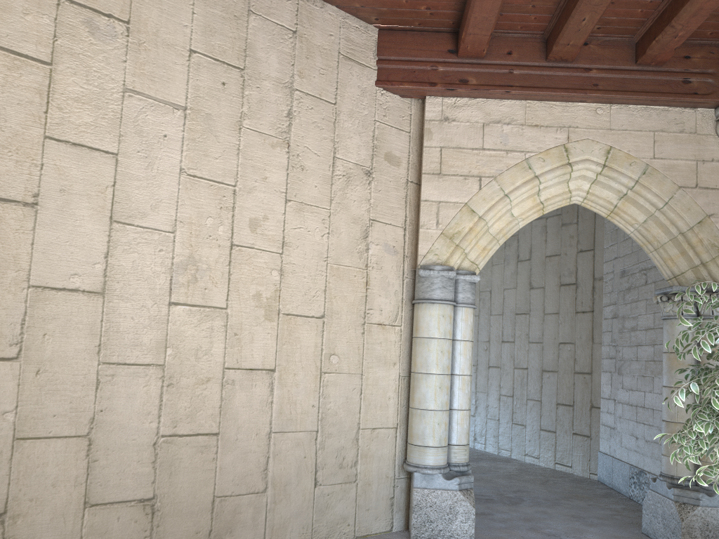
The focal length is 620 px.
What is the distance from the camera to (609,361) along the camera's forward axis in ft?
20.7

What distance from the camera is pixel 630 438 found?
18.7 ft

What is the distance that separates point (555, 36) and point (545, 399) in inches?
175

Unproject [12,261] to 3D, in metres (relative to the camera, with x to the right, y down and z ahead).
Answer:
(-1.51, -0.16, 2.72)

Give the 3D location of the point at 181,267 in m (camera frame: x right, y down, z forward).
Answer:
(-0.92, -0.16, 3.22)

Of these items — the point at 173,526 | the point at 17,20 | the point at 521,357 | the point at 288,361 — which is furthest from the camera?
the point at 521,357

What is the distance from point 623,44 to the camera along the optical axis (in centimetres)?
411

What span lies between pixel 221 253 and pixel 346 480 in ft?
5.28

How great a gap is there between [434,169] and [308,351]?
1.52m

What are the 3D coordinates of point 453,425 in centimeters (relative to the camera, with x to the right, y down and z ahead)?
(62, 85, 414)

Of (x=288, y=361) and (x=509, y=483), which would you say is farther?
(x=509, y=483)

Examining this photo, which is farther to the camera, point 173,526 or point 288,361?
point 288,361

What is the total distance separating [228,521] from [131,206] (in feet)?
5.66

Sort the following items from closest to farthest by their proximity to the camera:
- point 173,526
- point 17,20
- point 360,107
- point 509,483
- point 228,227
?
point 17,20 < point 173,526 < point 228,227 < point 360,107 < point 509,483

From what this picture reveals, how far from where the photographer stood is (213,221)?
132 inches

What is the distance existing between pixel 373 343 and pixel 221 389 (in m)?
1.11

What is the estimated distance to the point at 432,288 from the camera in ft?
13.4

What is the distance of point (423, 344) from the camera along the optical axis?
4.06 meters

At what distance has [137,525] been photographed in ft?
9.94

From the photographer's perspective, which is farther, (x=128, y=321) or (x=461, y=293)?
(x=461, y=293)

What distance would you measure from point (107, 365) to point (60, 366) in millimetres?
209

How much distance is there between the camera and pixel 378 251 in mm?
4107

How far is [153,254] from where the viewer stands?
313 cm
